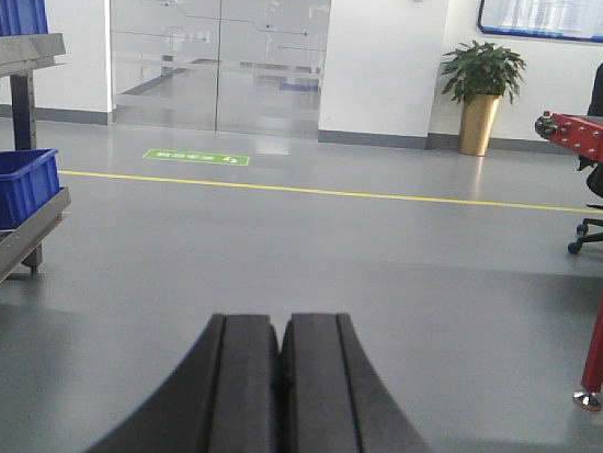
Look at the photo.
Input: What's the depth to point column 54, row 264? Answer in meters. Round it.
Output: Looks like 2.1 m.
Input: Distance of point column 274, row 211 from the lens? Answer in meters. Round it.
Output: The camera is 2.9 m from point column 274, row 211.
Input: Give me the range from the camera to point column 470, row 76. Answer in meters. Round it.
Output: That's 4.3 m.
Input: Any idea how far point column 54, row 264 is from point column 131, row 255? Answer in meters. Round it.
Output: Just about 0.3 m.
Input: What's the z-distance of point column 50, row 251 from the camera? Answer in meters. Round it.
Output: About 2.2 m from the camera.
